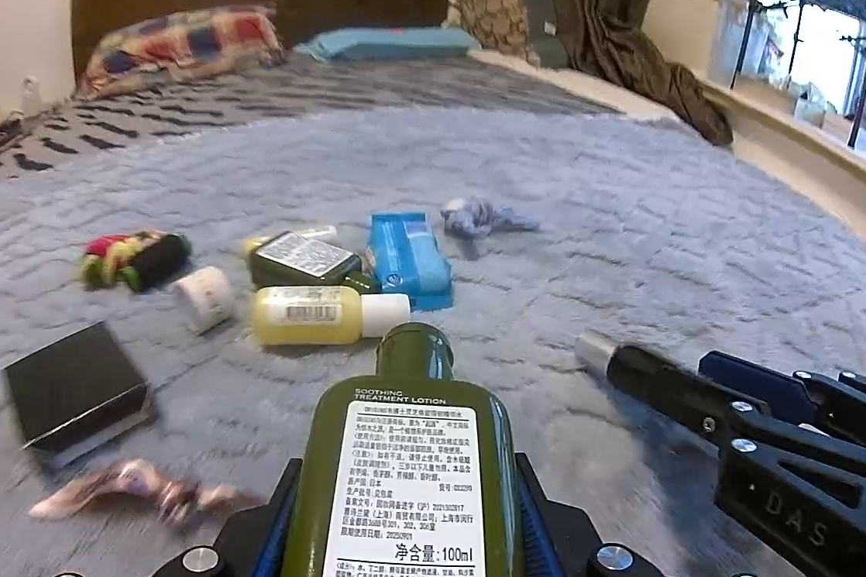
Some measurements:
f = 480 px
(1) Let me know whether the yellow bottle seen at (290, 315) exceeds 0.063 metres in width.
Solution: No
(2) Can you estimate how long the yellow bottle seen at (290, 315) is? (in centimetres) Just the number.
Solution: 8.2
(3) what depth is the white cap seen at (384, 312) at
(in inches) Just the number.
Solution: 9.7
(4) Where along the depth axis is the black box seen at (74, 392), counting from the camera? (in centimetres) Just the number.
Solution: 18.5
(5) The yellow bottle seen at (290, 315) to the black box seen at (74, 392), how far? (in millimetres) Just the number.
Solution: 117
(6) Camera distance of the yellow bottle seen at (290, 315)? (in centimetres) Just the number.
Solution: 23.8
